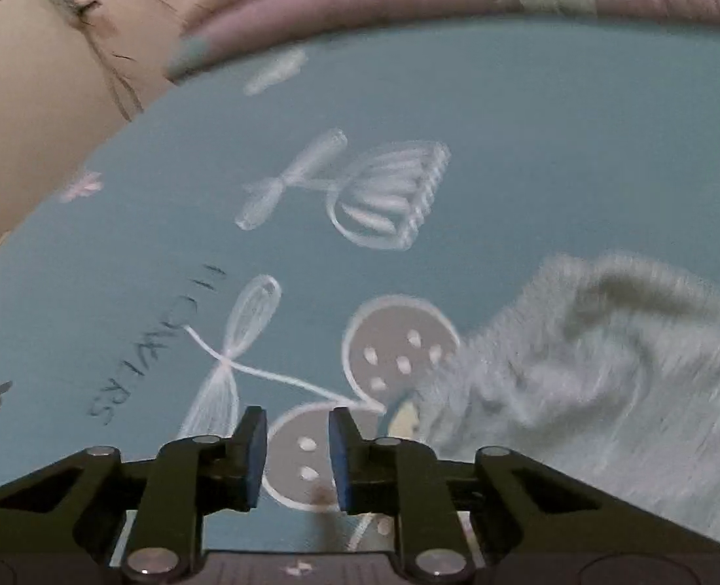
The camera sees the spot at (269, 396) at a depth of 0.252 m.
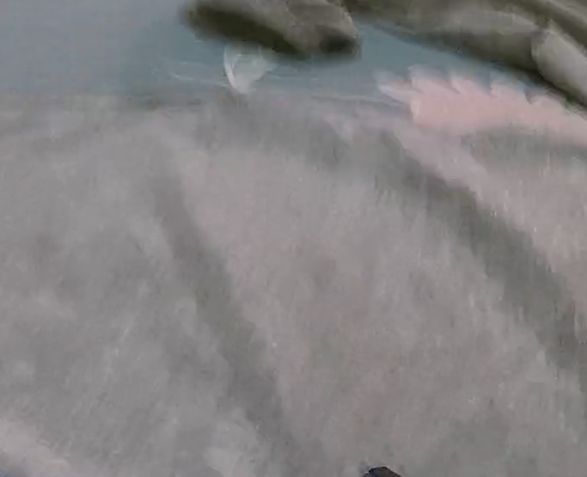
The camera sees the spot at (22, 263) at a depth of 0.220 m.
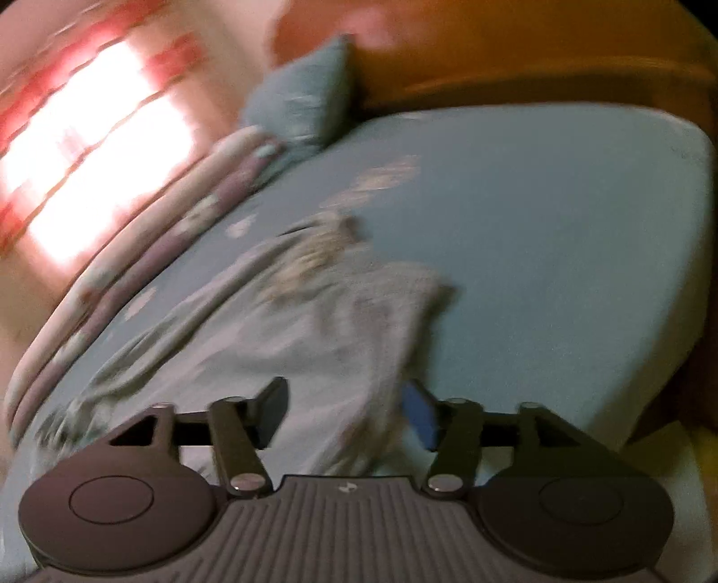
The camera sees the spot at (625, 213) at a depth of 0.181 m.
